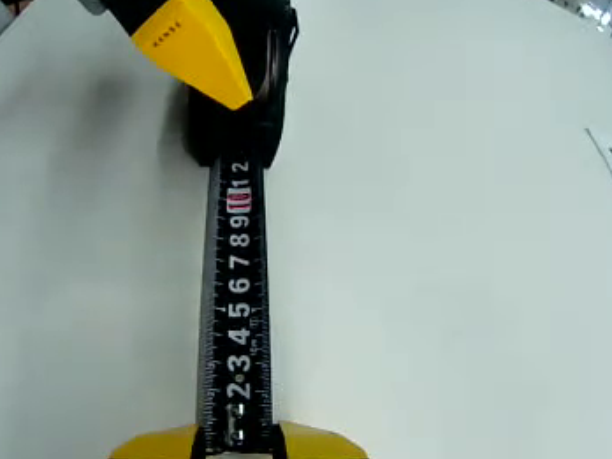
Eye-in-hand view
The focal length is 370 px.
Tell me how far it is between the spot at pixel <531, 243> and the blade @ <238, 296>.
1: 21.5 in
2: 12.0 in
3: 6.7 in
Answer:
3
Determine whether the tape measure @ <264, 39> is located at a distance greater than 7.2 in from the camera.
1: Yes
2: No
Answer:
2
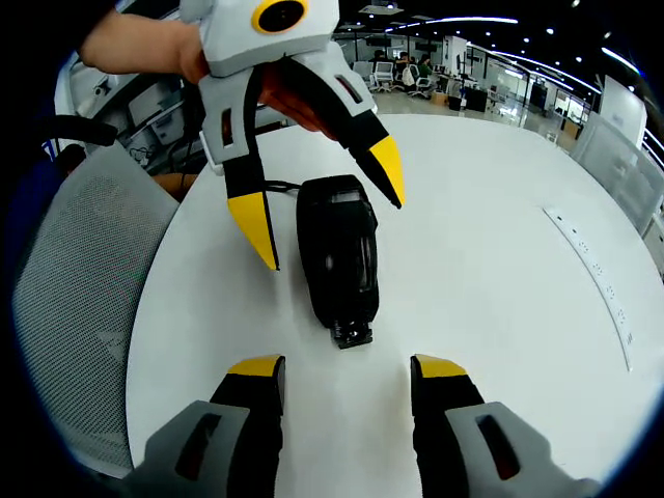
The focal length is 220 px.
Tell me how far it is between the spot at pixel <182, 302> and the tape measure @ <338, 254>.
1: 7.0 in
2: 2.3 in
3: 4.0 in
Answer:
1
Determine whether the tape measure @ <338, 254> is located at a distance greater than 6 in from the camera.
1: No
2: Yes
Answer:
1
